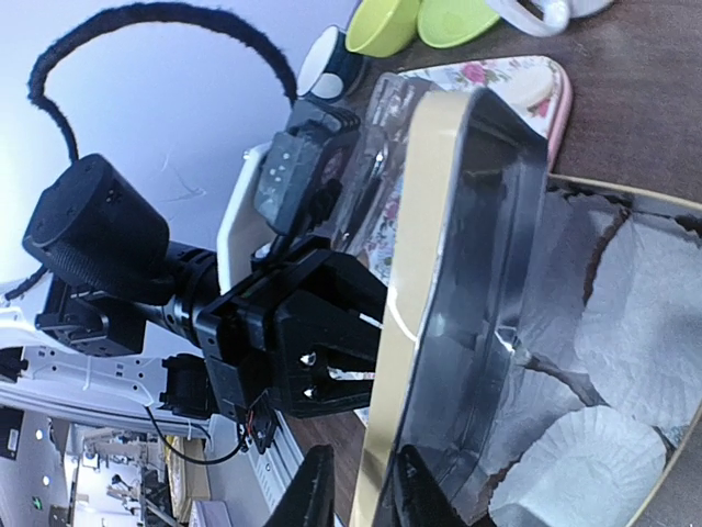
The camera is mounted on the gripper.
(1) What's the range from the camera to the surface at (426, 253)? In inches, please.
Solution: Around 2.9 in.
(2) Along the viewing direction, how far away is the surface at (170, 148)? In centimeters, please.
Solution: Estimated at 56.9 cm.
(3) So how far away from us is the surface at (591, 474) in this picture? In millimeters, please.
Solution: Close to 137 mm.
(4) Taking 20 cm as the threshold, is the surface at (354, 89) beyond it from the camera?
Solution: Yes
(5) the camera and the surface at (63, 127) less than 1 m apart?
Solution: Yes
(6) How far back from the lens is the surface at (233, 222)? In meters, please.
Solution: The camera is 0.150 m from the surface at (233, 222).
